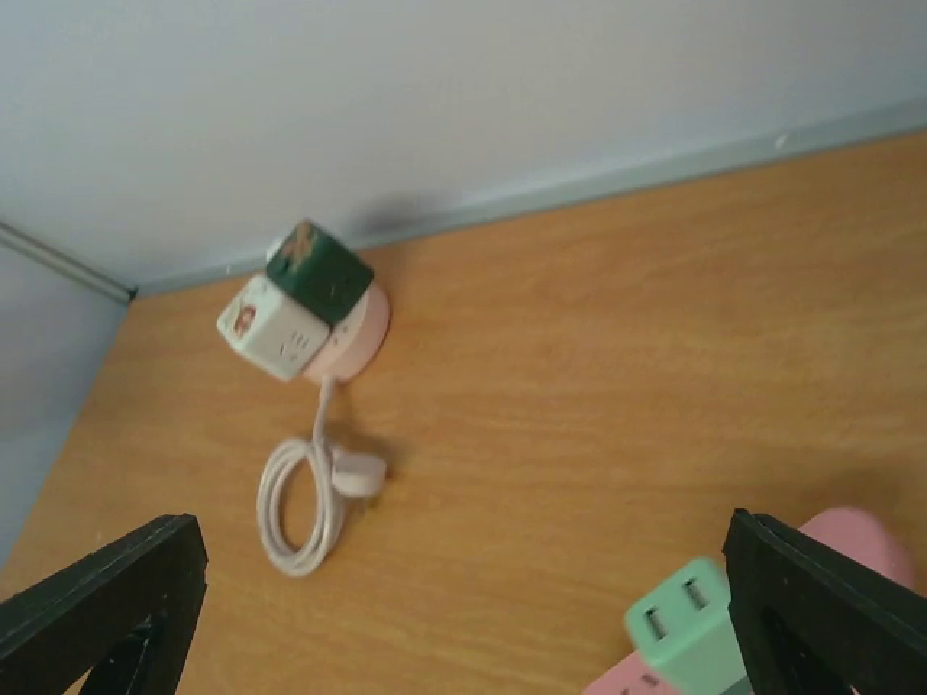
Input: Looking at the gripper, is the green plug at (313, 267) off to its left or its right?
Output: left
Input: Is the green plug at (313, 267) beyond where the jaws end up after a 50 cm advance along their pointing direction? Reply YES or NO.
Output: NO
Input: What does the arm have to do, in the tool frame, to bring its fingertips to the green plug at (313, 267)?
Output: 11.3 cm left; 6.2 cm down; 33.5 cm forward
